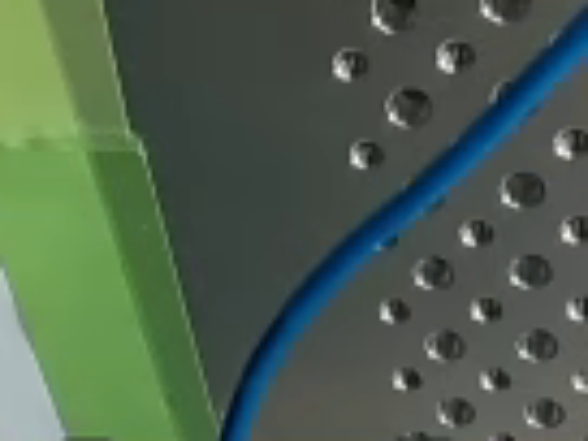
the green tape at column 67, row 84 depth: 28 centimeters
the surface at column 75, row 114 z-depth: 28 centimeters
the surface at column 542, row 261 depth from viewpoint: 28 centimeters
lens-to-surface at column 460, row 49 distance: 25 centimeters
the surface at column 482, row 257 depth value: 28 centimeters
